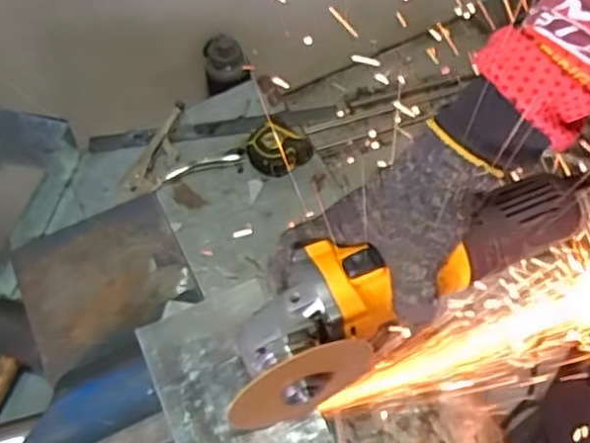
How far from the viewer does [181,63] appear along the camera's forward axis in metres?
1.449

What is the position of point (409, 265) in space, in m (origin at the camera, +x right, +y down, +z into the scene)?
(0.074, 0.028, 0.438)

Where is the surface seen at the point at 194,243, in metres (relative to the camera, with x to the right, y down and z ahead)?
(-0.128, 0.028, 0.862)

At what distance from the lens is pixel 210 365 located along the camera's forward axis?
0.504 metres

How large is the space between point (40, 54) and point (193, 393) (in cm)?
98.3

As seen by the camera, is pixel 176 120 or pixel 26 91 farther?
pixel 26 91

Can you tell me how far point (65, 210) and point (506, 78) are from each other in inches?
25.55

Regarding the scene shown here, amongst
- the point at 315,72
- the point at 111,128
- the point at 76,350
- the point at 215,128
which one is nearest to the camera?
the point at 76,350

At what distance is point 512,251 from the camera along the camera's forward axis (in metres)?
0.493

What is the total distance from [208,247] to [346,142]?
2.659 feet

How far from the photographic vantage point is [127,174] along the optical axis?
2.966ft

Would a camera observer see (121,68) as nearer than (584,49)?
No

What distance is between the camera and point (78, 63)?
1329 mm

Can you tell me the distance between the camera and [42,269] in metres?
0.638

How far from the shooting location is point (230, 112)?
0.968 m

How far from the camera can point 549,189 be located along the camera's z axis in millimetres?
502

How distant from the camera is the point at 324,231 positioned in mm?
474

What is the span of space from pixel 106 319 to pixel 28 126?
1.358ft

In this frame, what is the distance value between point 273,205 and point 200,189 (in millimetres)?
101

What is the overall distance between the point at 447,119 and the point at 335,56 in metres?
1.290

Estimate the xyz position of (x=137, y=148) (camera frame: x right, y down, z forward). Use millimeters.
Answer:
(-218, -101, 940)

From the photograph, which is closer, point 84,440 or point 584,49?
point 584,49

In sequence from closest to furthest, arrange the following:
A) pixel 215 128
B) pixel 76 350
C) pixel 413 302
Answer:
pixel 413 302 → pixel 76 350 → pixel 215 128
